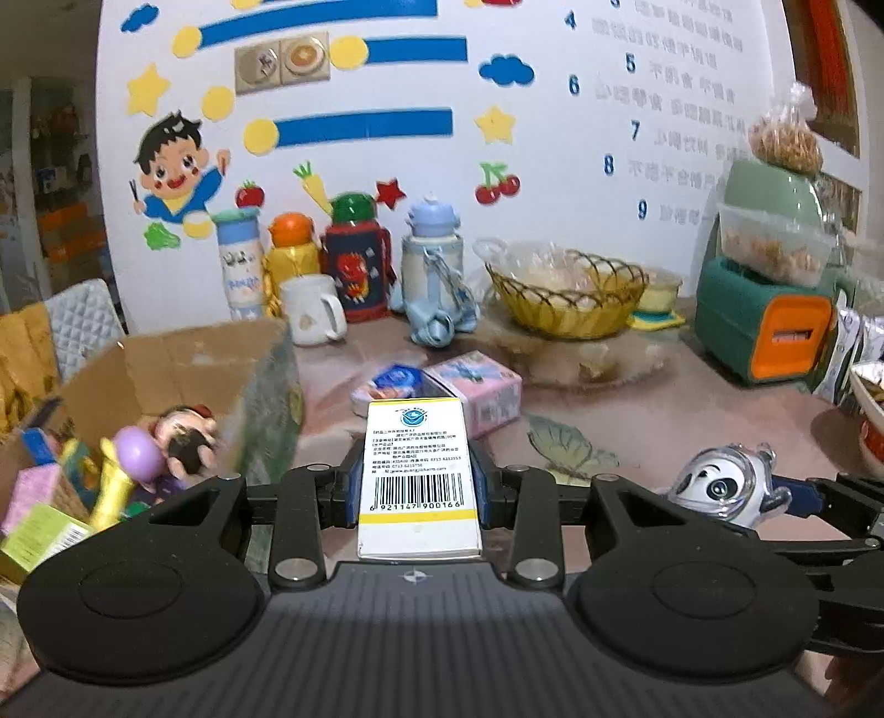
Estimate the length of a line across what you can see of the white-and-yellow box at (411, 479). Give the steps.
True size ≈ 2.9 cm
Opposite edges: (361, 480), (472, 478)
Size in pixels = √((472 - 361)² + (480 - 478)²) = 111 px
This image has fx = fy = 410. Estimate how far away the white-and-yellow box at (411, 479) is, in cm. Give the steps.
Depth = focal length × true size / size in pixels = 410 × 2.9 / 111 = 10.7 cm
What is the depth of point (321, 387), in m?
0.462
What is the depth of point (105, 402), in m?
0.332
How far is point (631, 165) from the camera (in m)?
0.648
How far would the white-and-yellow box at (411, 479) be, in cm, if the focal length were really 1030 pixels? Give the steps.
Depth = focal length × true size / size in pixels = 1030 × 2.9 / 111 = 26.9 cm
